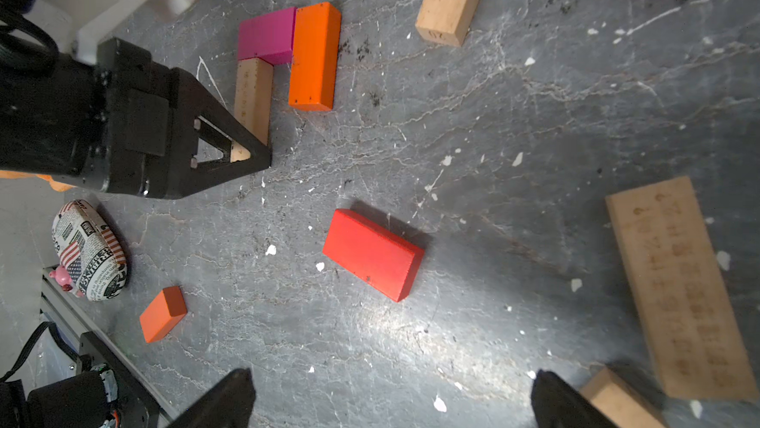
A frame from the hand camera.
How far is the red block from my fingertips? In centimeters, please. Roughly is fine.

roughly 8 centimetres

